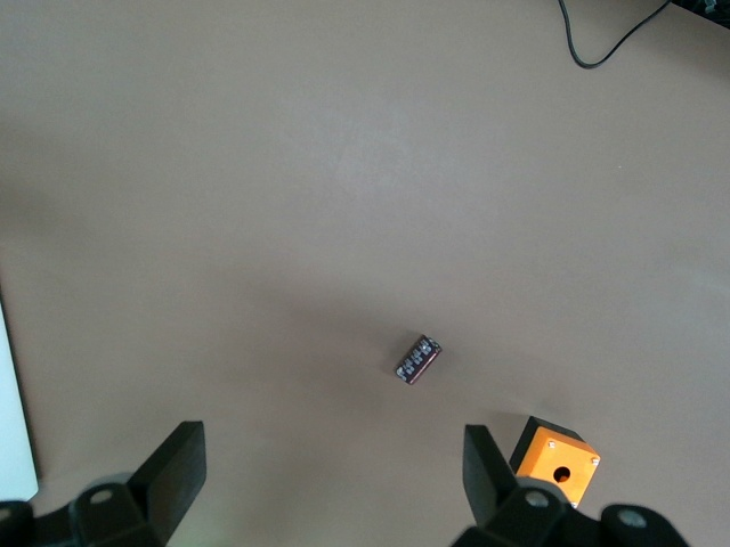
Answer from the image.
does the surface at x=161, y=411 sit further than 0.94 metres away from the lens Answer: No
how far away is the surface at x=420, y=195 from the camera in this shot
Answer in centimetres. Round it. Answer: 56 centimetres
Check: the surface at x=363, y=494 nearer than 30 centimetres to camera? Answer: No
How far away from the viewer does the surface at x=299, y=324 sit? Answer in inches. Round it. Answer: 23 inches
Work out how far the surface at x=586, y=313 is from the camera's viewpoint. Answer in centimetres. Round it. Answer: 58 centimetres
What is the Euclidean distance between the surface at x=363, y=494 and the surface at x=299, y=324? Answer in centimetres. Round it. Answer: 26 centimetres
